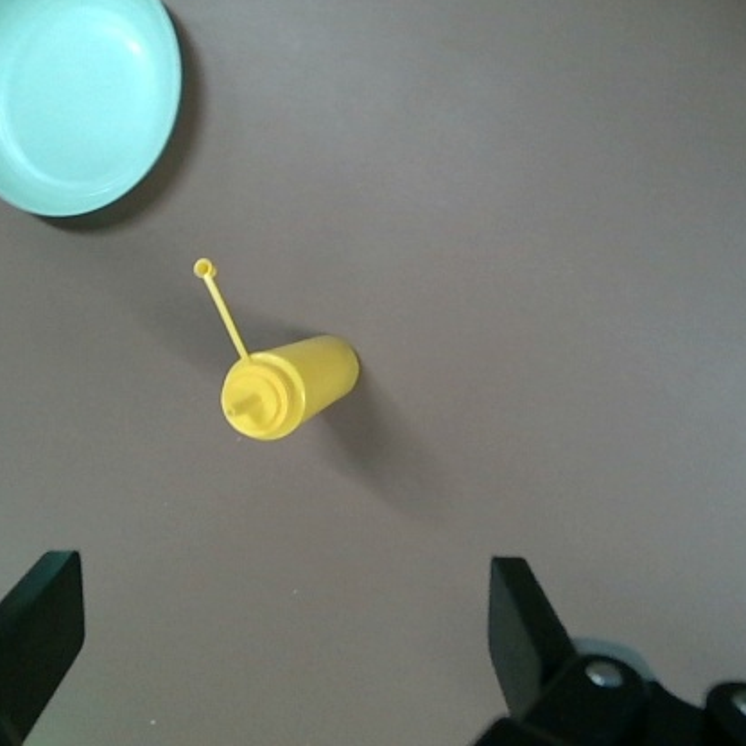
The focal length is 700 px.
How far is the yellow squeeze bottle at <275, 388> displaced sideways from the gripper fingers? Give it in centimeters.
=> 2.0 centimeters to the left.
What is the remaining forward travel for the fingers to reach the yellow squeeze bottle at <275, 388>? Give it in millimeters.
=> Approx. 202 millimeters.
